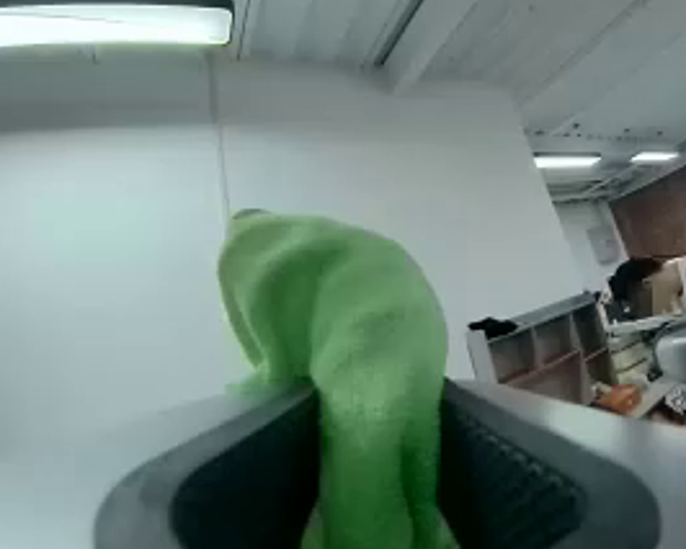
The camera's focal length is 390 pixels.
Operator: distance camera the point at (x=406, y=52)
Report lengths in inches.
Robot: 71.4 inches
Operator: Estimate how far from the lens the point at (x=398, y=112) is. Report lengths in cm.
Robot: 198.0 centimetres
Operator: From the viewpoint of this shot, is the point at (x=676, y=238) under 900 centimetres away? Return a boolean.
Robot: true
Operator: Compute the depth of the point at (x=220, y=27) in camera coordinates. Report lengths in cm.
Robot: 111.8 centimetres
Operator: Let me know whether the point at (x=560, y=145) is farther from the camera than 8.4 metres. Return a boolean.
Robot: false
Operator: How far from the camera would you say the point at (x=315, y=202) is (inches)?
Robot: 67.2 inches
